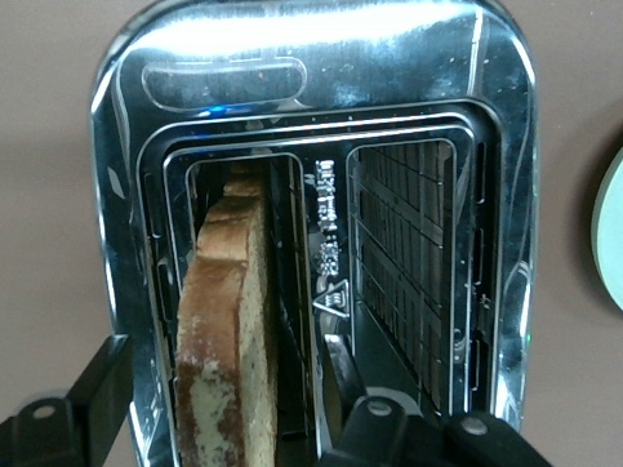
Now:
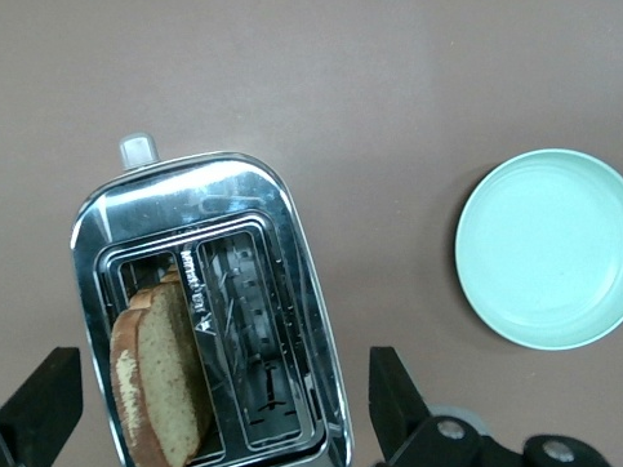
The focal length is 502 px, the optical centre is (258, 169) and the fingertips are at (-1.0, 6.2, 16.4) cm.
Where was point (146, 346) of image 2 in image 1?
[245, 346]
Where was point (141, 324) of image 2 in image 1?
[240, 303]
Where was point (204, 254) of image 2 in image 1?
[354, 170]
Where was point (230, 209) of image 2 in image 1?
[432, 93]
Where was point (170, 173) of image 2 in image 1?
out of view
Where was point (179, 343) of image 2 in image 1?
[266, 309]
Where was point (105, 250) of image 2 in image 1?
[163, 133]
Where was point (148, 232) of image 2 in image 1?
[260, 112]
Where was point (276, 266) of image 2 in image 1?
[480, 211]
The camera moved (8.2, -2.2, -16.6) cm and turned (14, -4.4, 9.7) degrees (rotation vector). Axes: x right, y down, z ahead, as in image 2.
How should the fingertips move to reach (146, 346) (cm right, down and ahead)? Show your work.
In image 1: (245, 346)
Lens distortion: small
With the camera's turn undone = (245, 346) rotated by (-14, 4.4, -9.7) degrees = (330, 497)
Disparity in x = 330 - 146 = 184 px
Pixels from centre = 330 - 258 = 72 px
Depth = (focal length * move right - pixels from centre * move ahead) / disparity = (502 * 8.2 - 72 * (-16.6)) / 184 = (4116.4 - (-1195.2)) / 184 = 5311.6 / 184 = 28.9 cm
Right of the camera = (x - centre x) * depth / focal length = (146 - 258) * 28.9 / 502 = -6.4 cm
Down from the camera = (y - centre y) * depth / focal length = (346 - 169) * 28.9 / 502 = 10.2 cm
From the fingertips = (right, down, depth) - fingertips = (-6.4, 10.2, 28.9) - (-1.0, 6.2, 16.4) = (-5.4, 4.0, 12.5) cm
Between the fingers? no
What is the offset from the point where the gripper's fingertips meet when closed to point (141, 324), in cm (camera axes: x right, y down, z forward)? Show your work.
In image 1: (240, 303)
Lens distortion: small
With the camera's turn undone = (240, 303) rotated by (-14, 4.4, -9.7) degrees = (315, 444)
Disparity in x = 315 - 141 = 174 px
Pixels from centre = 315 - 258 = 57 px
Depth = (focal length * move right - pixels from centre * move ahead) / disparity = (502 * 8.2 - 57 * (-16.6)) / 174 = (4116.4 - (-946.2)) / 174 = 5062.6 / 174 = 29.1 cm
Right of the camera = (x - centre x) * depth / focal length = (141 - 258) * 29.1 / 502 = -6.8 cm
Down from the camera = (y - centre y) * depth / focal length = (324 - 169) * 29.1 / 502 = 9.0 cm
From the fingertips = (right, down, depth) - fingertips = (-6.8, 9.0, 29.1) - (-1.0, 6.2, 16.4) = (-5.8, 2.8, 12.7) cm
Between the fingers? no
